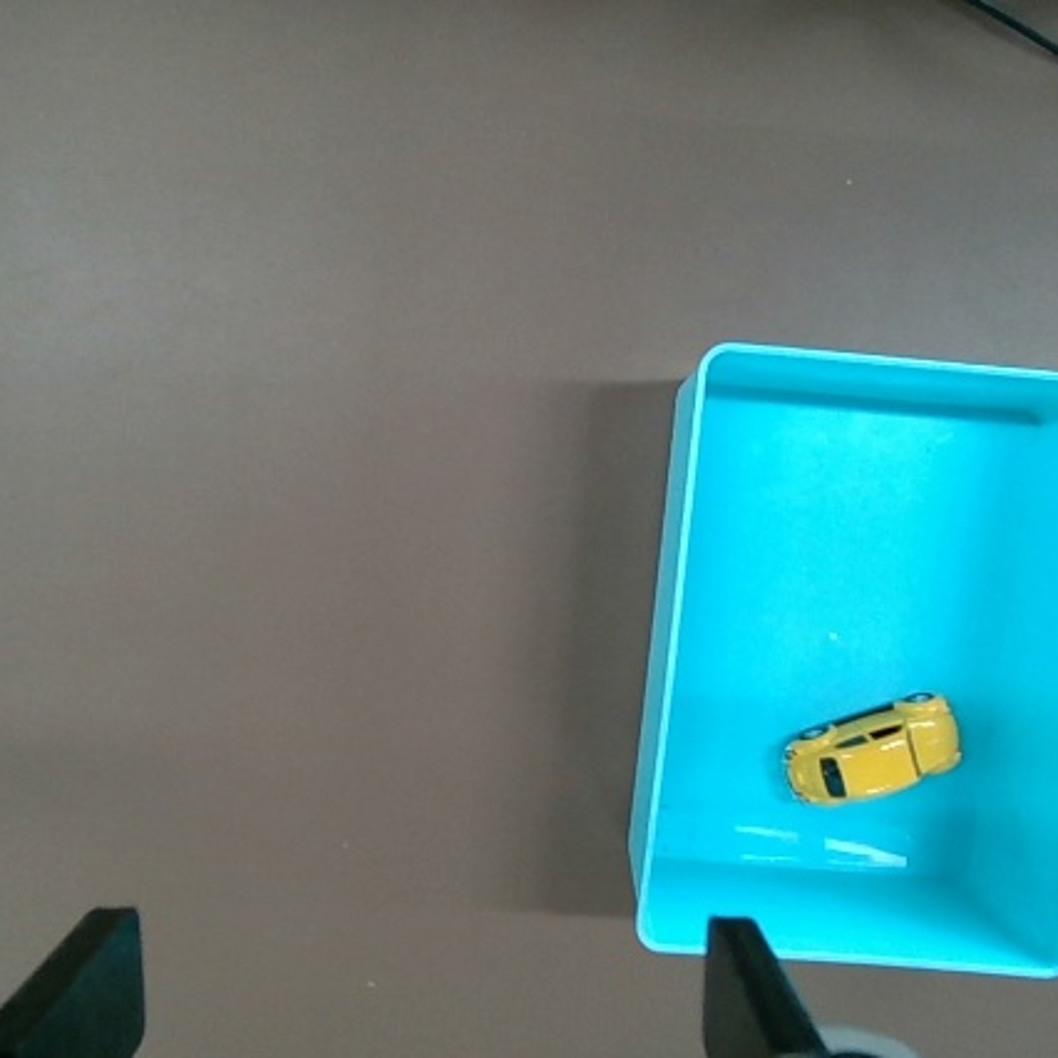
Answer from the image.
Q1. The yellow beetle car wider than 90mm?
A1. No.

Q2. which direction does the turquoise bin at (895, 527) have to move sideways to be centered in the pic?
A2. left

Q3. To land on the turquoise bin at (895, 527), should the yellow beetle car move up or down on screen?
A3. up

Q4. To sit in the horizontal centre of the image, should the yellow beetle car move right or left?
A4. left

